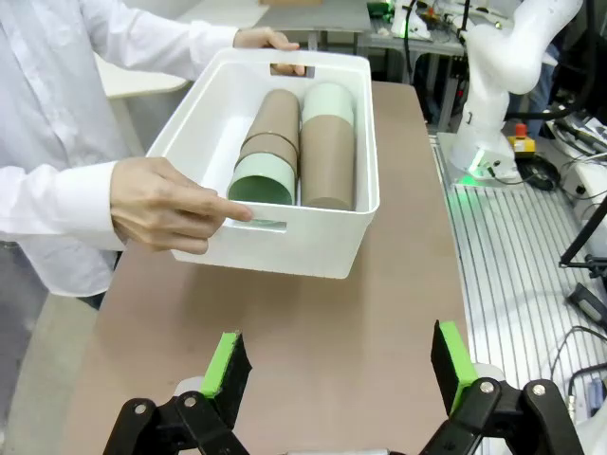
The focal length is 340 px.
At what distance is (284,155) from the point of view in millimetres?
432

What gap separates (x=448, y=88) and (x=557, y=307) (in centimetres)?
177.1

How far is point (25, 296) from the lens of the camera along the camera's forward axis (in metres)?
1.52

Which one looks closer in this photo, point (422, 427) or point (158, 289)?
point (422, 427)

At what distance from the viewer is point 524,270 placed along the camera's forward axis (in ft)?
2.31

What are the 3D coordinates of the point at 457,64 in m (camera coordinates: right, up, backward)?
(0.928, 1.023, -1.771)

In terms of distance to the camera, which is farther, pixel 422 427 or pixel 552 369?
pixel 552 369

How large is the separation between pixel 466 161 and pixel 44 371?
1997 millimetres

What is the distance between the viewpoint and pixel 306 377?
446mm

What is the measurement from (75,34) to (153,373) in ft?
1.88

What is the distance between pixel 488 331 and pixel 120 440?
0.70 meters

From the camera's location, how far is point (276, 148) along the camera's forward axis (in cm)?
43.6

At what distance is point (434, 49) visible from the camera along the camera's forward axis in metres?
1.71

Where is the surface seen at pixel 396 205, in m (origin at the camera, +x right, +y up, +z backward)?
(0.177, 0.054, -0.644)

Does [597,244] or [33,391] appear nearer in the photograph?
[597,244]

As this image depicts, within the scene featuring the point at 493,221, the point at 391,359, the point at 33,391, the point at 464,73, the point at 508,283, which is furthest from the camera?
the point at 464,73

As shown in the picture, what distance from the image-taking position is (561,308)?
0.62 m

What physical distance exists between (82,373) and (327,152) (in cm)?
50.9

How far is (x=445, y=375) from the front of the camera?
0.11 m

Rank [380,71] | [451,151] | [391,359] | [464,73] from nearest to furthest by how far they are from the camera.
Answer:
[391,359]
[451,151]
[464,73]
[380,71]

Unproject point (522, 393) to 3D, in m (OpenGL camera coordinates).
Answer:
(0.065, -0.048, -0.081)

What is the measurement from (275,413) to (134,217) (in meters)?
0.31

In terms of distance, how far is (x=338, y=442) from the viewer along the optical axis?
1.275ft
